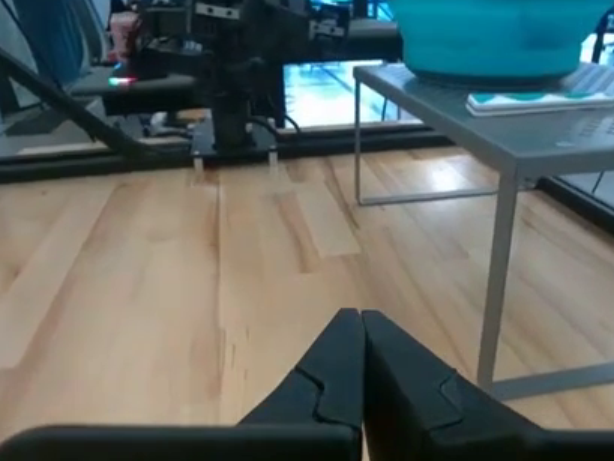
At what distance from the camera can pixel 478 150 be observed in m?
0.260

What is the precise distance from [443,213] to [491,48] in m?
0.220

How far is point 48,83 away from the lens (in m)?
0.646

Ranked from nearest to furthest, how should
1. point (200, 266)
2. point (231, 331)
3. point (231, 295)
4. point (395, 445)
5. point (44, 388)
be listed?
1. point (395, 445)
2. point (44, 388)
3. point (231, 331)
4. point (231, 295)
5. point (200, 266)

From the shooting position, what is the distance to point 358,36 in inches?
41.34

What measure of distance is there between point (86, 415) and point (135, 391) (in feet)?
0.102

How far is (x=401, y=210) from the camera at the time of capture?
21.54 inches

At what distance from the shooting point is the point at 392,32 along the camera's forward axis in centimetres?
105.5

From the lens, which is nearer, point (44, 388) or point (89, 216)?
point (44, 388)

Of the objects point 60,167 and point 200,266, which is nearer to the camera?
point 200,266

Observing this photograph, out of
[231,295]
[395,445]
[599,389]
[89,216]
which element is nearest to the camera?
[395,445]

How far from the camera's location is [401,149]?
0.758 meters

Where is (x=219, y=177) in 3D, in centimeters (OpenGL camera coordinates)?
(-11.8, 7.1, -66.7)

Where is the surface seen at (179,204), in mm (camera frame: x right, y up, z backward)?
(-153, 30, -590)

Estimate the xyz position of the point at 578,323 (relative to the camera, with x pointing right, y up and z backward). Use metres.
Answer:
(0.203, -0.069, -0.353)

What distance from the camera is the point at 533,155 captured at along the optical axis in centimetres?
22.3

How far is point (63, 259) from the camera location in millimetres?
477

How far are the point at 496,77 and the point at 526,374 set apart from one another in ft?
0.704

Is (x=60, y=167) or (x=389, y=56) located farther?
(x=389, y=56)

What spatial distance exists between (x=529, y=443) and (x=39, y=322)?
1.382 feet

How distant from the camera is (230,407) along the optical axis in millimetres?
295

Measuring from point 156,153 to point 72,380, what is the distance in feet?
1.440

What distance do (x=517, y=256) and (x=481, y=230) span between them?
0.058 metres
